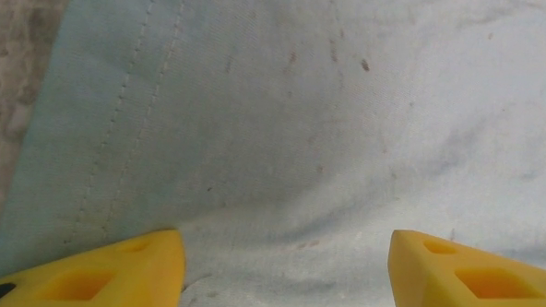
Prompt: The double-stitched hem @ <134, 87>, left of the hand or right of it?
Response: Left, no doubt.

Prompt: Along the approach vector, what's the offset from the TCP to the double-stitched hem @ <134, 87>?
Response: That'd be 0.7 inches.

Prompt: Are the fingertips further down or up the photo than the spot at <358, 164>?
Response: In the photo, the fingertips appear further down.

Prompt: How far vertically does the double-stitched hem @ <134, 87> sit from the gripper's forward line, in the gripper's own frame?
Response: Target offset 1.5 inches up.

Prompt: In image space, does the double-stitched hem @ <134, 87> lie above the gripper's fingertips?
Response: Yes.

